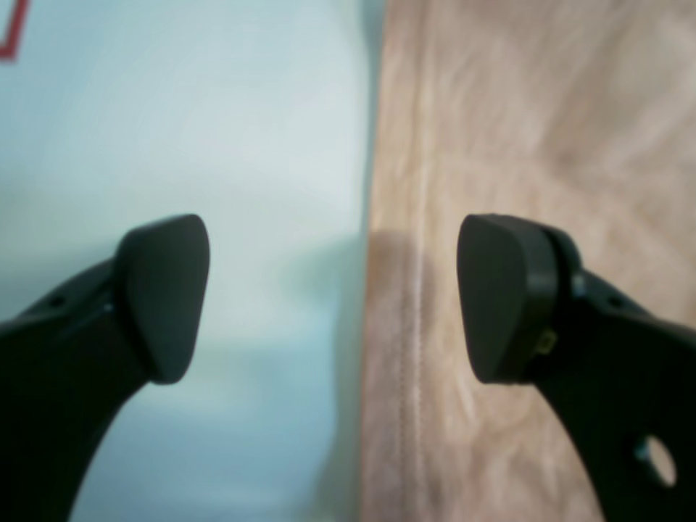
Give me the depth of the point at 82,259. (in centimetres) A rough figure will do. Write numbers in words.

Seventeen centimetres.

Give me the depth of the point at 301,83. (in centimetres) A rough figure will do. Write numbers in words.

Seventeen centimetres.

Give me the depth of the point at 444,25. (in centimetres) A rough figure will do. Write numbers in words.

Sixteen centimetres.

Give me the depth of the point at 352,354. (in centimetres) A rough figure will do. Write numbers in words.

Fourteen centimetres.

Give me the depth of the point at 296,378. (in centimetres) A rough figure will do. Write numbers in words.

Fifteen centimetres.

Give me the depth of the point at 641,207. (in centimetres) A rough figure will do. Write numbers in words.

Thirteen centimetres.

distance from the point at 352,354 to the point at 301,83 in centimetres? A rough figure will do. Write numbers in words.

Eleven centimetres.

